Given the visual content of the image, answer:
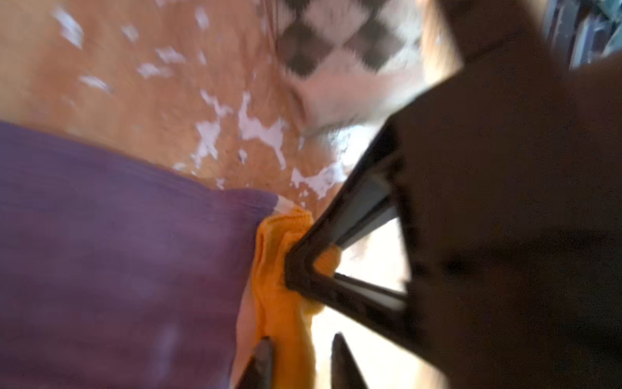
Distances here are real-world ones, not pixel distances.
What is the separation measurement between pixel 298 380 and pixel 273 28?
14.1cm

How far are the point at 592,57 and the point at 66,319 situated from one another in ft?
1.35

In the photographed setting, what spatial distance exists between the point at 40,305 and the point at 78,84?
0.08m

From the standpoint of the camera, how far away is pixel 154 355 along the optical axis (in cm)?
10.8

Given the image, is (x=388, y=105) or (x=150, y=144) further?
(x=388, y=105)

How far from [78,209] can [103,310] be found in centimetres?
3.9

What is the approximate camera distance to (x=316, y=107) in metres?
0.12

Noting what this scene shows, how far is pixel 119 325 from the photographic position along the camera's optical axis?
0.10 meters

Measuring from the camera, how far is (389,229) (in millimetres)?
159

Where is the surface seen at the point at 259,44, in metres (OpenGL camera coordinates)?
(-0.025, 0.068, -0.126)

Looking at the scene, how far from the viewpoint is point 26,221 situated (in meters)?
0.09

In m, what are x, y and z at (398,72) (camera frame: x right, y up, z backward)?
(0.047, 0.061, -0.144)

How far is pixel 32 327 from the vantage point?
92mm

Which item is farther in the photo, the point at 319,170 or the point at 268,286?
the point at 319,170

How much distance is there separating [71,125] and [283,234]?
0.10 meters

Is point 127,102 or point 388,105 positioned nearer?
point 127,102

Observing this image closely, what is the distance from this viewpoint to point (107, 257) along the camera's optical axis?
0.10m

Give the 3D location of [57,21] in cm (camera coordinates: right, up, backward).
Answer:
(-9.7, 6.1, -9.5)

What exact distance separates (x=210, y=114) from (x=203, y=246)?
0.187 ft

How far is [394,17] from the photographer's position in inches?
5.64

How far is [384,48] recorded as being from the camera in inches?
5.65
